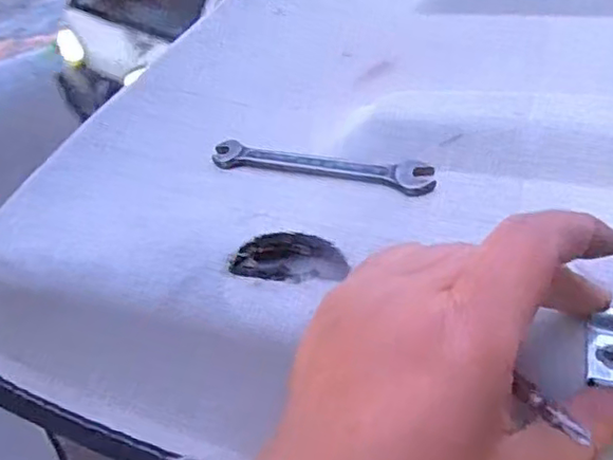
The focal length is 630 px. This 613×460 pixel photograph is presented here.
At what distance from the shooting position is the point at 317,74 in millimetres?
436

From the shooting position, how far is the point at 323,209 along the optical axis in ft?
0.995

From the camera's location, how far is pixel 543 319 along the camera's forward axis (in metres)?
0.232

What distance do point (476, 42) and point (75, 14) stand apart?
2.531 metres

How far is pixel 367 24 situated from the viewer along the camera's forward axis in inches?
19.05

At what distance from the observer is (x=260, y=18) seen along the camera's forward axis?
48.2cm

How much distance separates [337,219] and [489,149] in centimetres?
8.7

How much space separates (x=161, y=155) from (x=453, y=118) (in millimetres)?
162

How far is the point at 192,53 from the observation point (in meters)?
0.436

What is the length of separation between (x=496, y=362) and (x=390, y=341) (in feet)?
0.098

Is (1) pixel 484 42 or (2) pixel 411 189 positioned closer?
(2) pixel 411 189

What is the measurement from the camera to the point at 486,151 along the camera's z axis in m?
0.311

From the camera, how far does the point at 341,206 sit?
0.303 meters

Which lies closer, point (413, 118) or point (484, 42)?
point (413, 118)

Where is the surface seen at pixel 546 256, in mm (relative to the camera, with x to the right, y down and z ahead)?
(70, 7, 183)

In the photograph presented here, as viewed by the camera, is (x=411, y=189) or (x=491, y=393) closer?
(x=491, y=393)

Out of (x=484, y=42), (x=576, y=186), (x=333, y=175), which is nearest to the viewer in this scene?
(x=576, y=186)

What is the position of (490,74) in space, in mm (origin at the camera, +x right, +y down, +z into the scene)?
(127, -107, 420)

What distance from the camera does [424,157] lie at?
0.315 m

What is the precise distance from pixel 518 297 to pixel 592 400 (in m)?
0.052

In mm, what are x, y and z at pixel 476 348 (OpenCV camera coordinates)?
(47, 32, 177)

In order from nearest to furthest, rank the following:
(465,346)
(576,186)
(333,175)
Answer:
(465,346)
(576,186)
(333,175)
